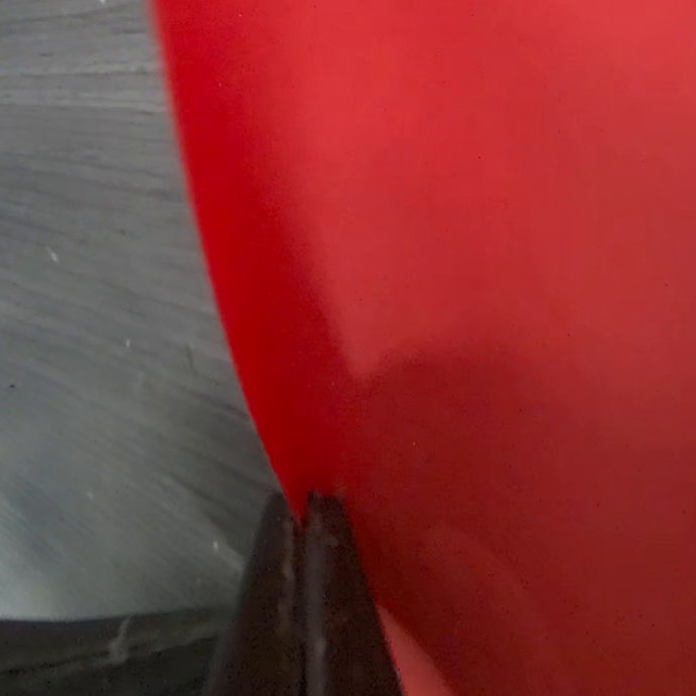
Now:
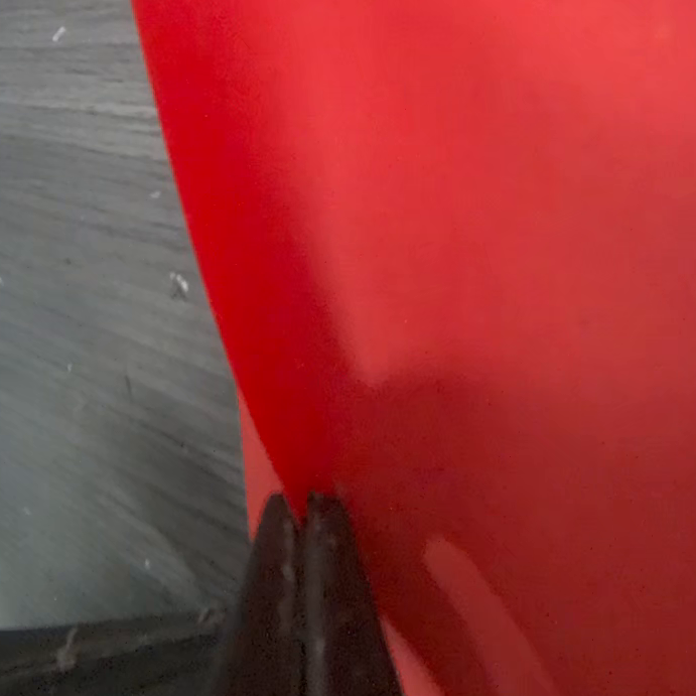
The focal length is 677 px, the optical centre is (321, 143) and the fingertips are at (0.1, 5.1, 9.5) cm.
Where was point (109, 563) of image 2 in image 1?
[176, 547]
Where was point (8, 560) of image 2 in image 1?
[74, 548]
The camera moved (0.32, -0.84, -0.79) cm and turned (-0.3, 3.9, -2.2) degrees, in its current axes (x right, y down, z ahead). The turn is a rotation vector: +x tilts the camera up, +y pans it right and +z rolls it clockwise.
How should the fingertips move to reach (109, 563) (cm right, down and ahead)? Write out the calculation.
Same point in image 1: (176, 547)
Lens distortion: small, but non-square pixels can throw off triangulation
Depth by eye ≈ 13.5 cm
Right of the camera ≈ -4.2 cm
Down from the camera ≈ 7.8 cm
Offset = (right, down, depth) - fingertips = (-4.2, 7.8, 13.5) - (0.1, 5.1, 9.5) = (-4.3, 2.7, 4.0) cm
Is that point where the fingertips would close? no
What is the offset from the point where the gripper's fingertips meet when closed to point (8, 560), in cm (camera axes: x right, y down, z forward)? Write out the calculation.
Same point in image 1: (74, 548)
Lens distortion: small
Without the rotation = (74, 548) rotated by (0.3, -3.9, 2.2) degrees = (5, 544)
Shift in y = 544 - 560 = -16 px
Pixels from centre = 544 - 143 = 401 px
Depth = (focal length · move down - pixels from centre · move ahead) / shift = (677 · (-0.84) - 401 · (-0.79)) / (-16) = (-568.68 - (-316.79)) / (-16) = -251.89 / (-16) = 15.7 cm
Right of the camera ≈ -7.3 cm
Down from the camera ≈ 9.0 cm
Offset = (right, down, depth) - fingertips = (-7.3, 9.0, 15.7) - (0.1, 5.1, 9.5) = (-7.4, 3.9, 6.2) cm
Is that point where the fingertips would close? no
